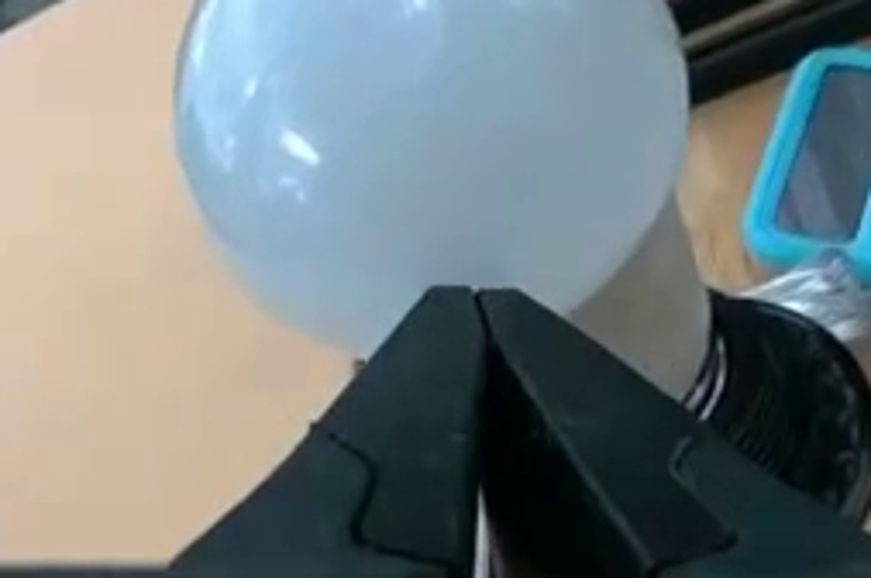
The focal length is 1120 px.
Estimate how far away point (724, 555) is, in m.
0.06
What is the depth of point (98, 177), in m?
0.77
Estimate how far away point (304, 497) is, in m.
0.06
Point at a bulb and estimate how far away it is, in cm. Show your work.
Position in the image: (428, 91)
Edges: (178, 120), (683, 79)
Span in pixels = sqrt((683 - 178)^2 + (120 - 79)^2) = 507 px
Physical span ≈ 5.8 cm
Depth = focal length * physical span / span in pixels = 1120 * 5.8 / 507 = 12.8 cm
